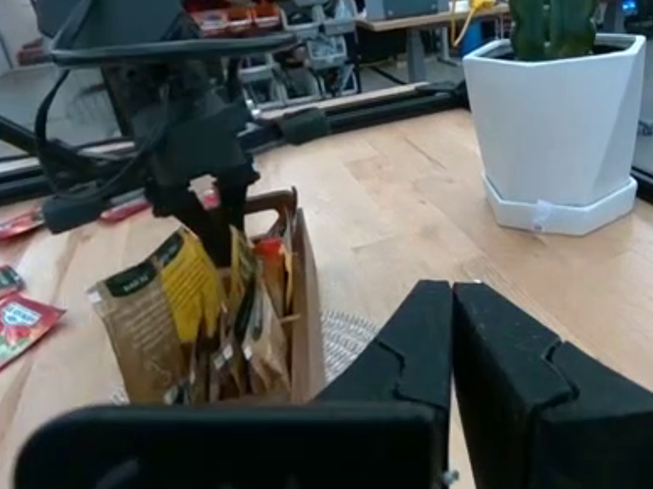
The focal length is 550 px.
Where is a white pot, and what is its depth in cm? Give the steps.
Pixel: (555, 107)
Endpoints: (478, 134), (635, 134)
Size in pixels = 635 − 478 = 157 px
Physical size ≈ 12.2 cm
Depth = focal length × physical size ÷ size in pixels = 550 × 12.2 ÷ 157 = 42.7 cm
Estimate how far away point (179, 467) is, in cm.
3.6
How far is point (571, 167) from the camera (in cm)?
42.3
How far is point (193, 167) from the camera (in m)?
0.315
